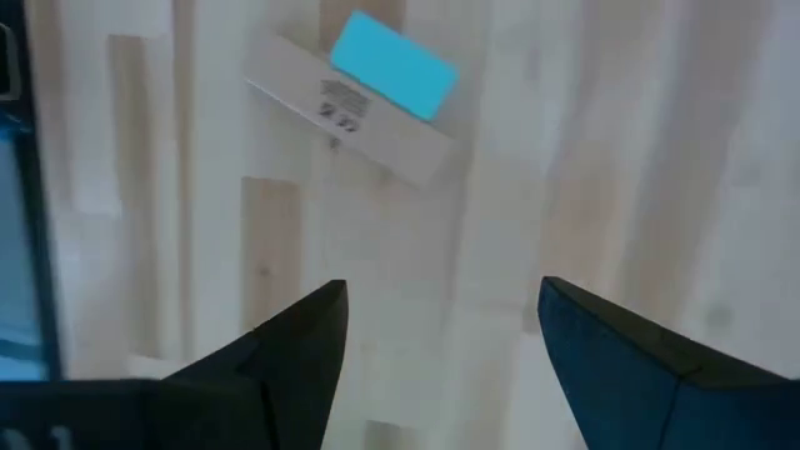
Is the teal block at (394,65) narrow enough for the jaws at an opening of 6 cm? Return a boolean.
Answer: True
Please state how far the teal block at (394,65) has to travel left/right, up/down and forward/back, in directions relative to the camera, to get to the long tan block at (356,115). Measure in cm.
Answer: 2.0 cm to the left, then 2.3 cm down, then 0.8 cm forward
